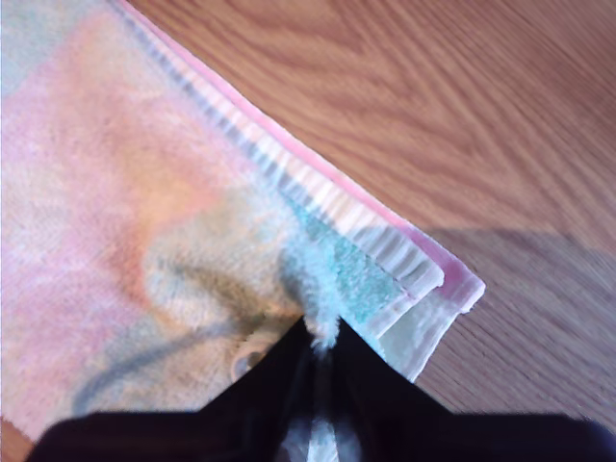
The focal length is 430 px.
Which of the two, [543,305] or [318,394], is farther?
[543,305]

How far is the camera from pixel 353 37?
0.163 m

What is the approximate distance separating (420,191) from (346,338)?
0.070 meters

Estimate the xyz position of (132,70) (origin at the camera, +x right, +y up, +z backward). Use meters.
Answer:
(-0.063, 0.057, -0.153)

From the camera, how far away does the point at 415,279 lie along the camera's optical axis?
14.5 cm

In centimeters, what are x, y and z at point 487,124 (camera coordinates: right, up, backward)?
(6.4, 4.0, -16.1)

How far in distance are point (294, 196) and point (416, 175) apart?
4.6 centimetres

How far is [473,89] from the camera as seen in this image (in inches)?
6.41

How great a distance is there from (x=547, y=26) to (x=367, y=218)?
103mm

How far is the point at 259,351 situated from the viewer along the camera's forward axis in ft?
0.441

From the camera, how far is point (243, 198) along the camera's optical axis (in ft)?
0.480

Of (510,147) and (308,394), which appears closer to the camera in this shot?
(308,394)

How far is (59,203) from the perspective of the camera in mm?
146

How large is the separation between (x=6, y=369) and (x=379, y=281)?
12.4cm

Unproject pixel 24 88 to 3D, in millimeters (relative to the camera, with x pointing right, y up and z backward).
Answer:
(-100, 50, -150)

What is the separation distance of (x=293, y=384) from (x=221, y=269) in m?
0.062

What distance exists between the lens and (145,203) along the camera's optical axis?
14.6cm

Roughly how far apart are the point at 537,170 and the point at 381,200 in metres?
0.059

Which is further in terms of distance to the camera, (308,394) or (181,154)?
(181,154)

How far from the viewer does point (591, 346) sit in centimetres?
15.3

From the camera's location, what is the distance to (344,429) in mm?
98
